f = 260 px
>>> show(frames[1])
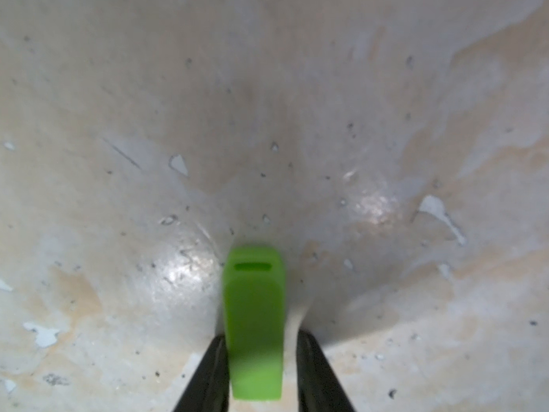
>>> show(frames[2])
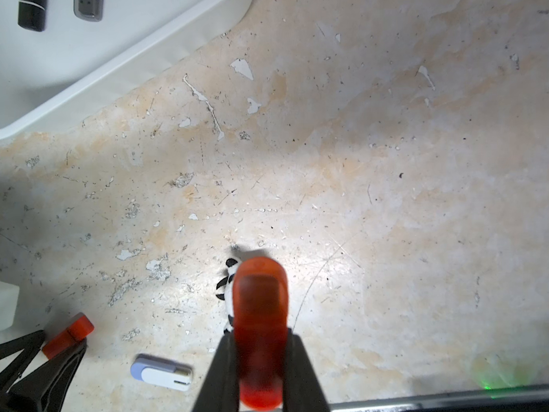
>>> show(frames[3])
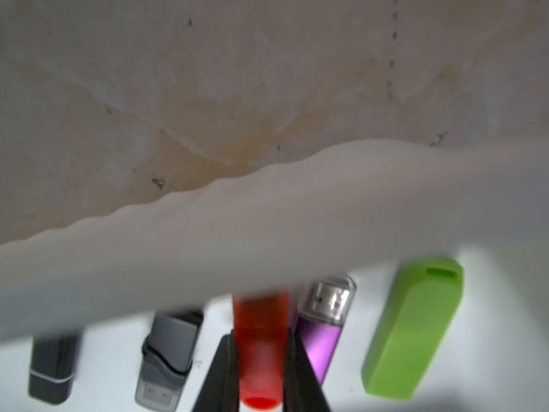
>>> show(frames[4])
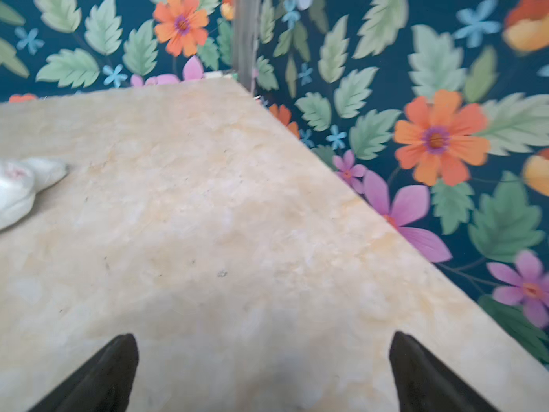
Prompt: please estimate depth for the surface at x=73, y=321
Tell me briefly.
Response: I'd estimate 16.7 centimetres.

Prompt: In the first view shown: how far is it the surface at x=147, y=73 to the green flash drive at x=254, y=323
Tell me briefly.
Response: About 6.8 centimetres, straight-line.

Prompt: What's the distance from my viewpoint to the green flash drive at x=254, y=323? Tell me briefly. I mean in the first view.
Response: It's about 7.9 centimetres away.

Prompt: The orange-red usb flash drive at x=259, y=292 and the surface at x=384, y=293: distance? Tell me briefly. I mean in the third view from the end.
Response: About 20.2 centimetres, straight-line.

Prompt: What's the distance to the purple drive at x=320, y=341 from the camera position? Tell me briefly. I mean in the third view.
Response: Approximately 9.9 centimetres.

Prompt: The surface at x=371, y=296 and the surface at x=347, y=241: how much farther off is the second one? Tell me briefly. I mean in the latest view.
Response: 3.8 centimetres farther.

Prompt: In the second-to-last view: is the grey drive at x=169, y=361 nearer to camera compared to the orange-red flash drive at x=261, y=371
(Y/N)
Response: N

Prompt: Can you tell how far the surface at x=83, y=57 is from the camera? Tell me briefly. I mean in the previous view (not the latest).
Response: 7.3 centimetres or so.

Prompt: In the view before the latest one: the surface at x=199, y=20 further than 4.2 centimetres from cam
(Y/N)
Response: Y

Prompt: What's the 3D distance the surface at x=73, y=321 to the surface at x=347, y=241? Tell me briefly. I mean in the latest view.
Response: Roughly 22.8 centimetres in a straight line.

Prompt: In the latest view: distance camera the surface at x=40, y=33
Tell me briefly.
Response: It's 31.5 centimetres away.

